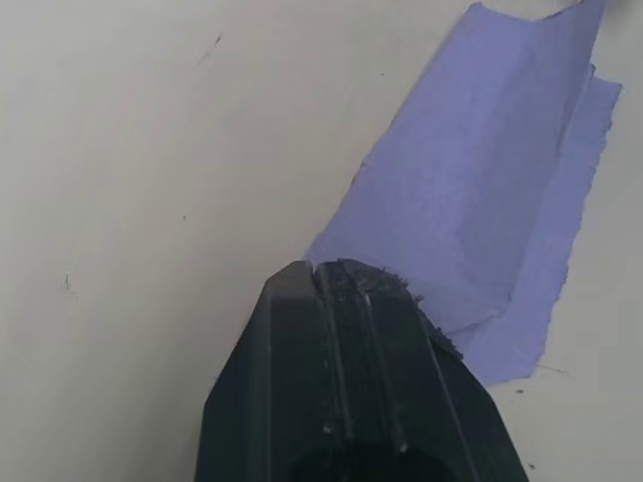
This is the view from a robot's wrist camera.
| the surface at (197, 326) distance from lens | 10 cm |
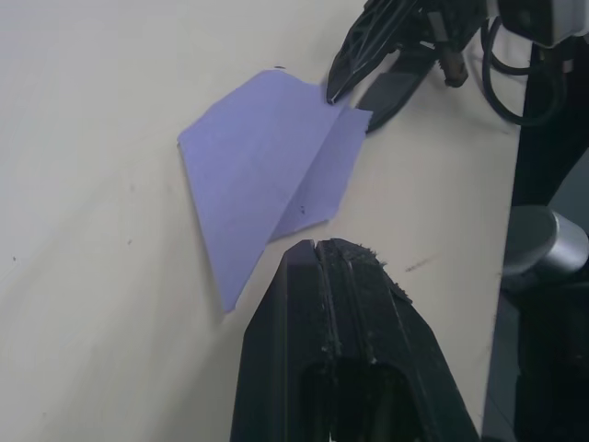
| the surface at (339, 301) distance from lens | 6 cm |
